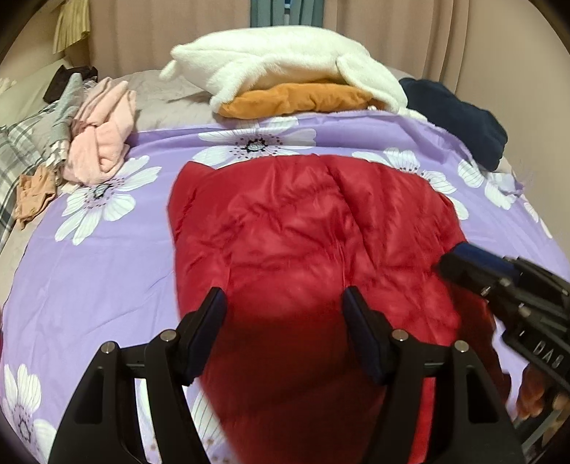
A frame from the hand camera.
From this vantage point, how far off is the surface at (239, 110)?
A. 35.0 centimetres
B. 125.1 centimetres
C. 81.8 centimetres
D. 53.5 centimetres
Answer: A.
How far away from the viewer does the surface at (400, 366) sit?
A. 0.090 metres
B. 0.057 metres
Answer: B.
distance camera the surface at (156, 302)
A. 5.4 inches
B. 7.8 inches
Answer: B.
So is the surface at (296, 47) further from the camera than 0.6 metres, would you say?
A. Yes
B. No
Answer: B.
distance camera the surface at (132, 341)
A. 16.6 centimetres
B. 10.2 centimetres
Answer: A.
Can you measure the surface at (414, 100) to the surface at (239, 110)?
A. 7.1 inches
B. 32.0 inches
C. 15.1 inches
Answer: C.
